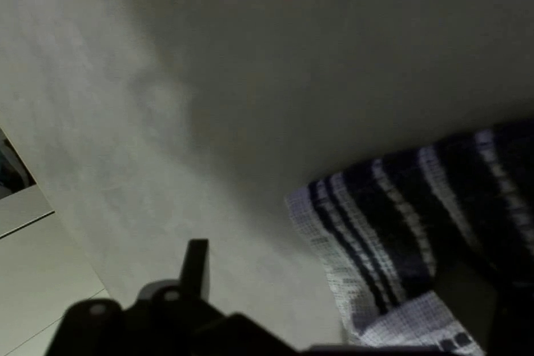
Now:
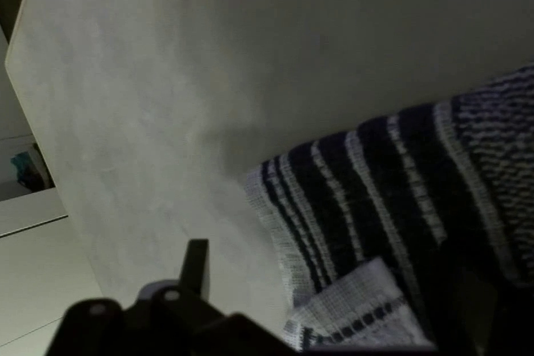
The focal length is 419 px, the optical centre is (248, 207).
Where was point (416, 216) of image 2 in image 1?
[518, 246]
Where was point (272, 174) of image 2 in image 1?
[324, 199]
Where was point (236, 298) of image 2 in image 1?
[276, 317]
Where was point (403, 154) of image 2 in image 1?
[500, 177]
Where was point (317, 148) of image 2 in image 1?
[382, 170]
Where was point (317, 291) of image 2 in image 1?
[382, 316]
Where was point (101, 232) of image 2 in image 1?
[112, 252]
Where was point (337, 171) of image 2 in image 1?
[410, 195]
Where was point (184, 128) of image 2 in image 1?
[201, 143]
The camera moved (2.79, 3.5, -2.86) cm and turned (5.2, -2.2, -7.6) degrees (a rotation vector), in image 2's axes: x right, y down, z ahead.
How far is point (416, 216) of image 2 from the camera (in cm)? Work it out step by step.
Same point in image 1: (518, 246)
Lens distortion: small
Corrected for the turn = (518, 246) rotated by (-5.2, 2.2, 7.6) degrees = (536, 324)
Shift in x = 536 - 416 = 120 px
Pixels from centre = 536 - 248 = 288 px
Depth = (focal length · move right - pixels from centre · move ahead) / shift = (419 · 2.79 - 288 · (-2.86)) / 120 = (1169.01 - (-823.68)) / 120 = 1992.69 / 120 = 16.6 cm
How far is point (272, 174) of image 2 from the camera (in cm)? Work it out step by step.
Same point in image 1: (324, 199)
Lens distortion: small
Corrected for the turn = (324, 199) rotated by (-5.2, 2.2, 7.6) degrees = (339, 248)
Shift in y = 248 - 174 = 74 px
Pixels from centre = 248 - 207 = 41 px
Depth = (focal length · move down - pixels from centre · move ahead) / shift = (419 · 3.5 - 41 · (-2.86)) / 74 = (1466.5 - (-117.26)) / 74 = 1583.76 / 74 = 21.4 cm
